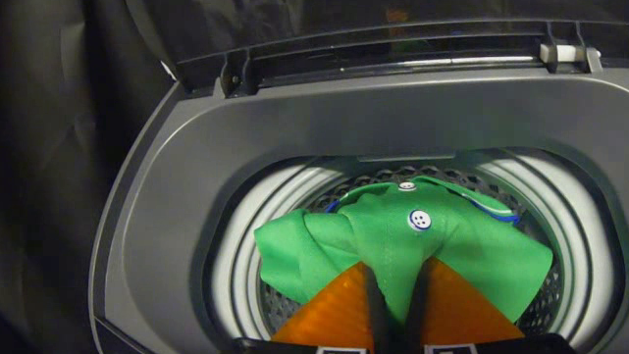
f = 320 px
lens-to-spot at pixel column 535, row 11 distance:
5.4 inches
less depth (the spot at pixel column 485, row 158 vs the spot at pixel column 459, row 115):
The spot at pixel column 459, row 115
farther target (the spot at pixel column 225, row 115, the spot at pixel column 437, row 77):
The spot at pixel column 225, row 115
distance camera to the spot at pixel column 228, row 97:
8.4 inches
the spot at pixel column 552, row 137 to the spot at pixel column 225, row 115 straight line:
9.0 inches
the spot at pixel column 552, row 137 z-depth:
6.9 inches
